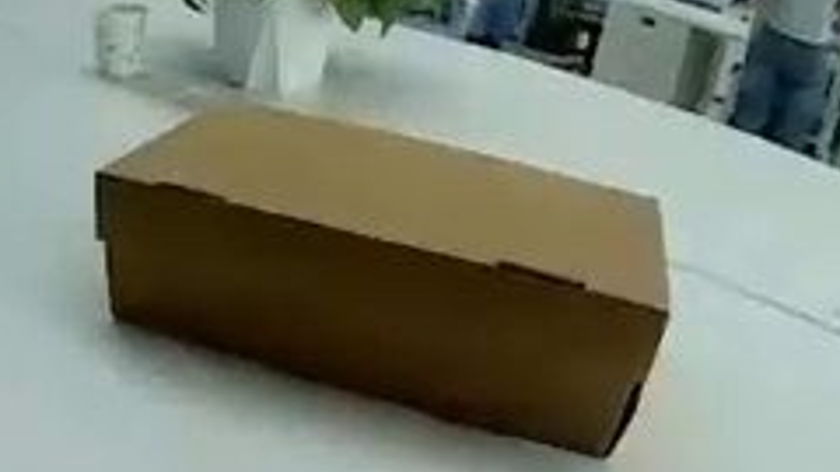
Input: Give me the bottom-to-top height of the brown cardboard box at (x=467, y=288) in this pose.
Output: Around 0.093 m.
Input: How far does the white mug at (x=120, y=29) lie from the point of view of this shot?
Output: Around 0.780 m.
